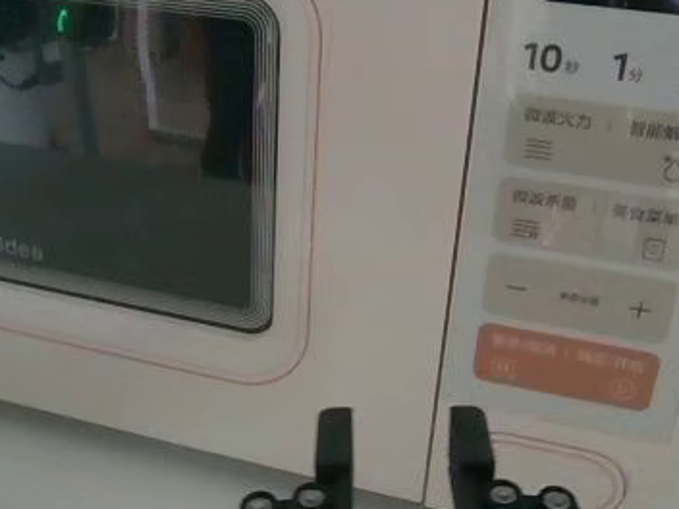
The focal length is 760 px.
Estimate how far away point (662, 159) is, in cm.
22.0
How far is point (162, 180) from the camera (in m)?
0.272
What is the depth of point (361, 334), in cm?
26.7
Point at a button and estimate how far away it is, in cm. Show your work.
Pixel: (568, 295)
Endpoints: (484, 282), (673, 314)
Size in the image = sqrt((673 - 484)^2 + (314 - 282)^2) = 192 px
Real size: about 5.9 cm
Depth = focal length * real size / size in the image = 760 * 5.9 / 192 = 23.4 cm
